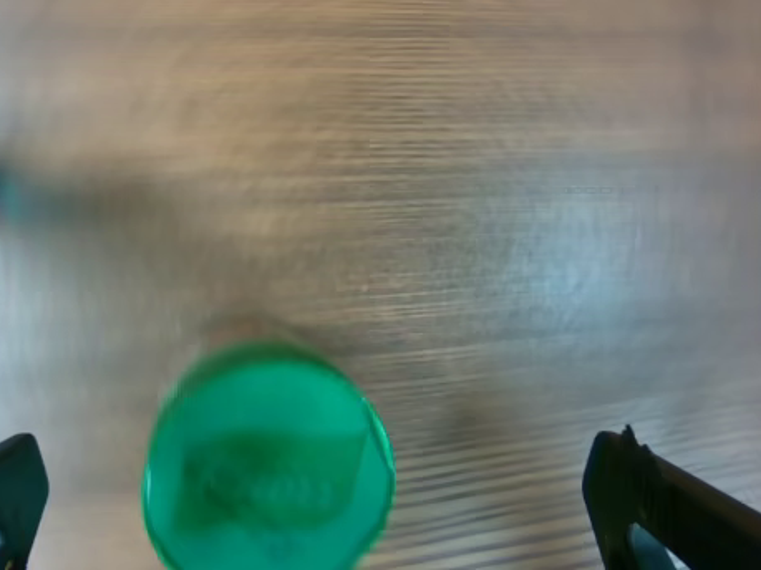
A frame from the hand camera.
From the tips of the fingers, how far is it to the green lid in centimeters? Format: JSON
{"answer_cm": 4.7}
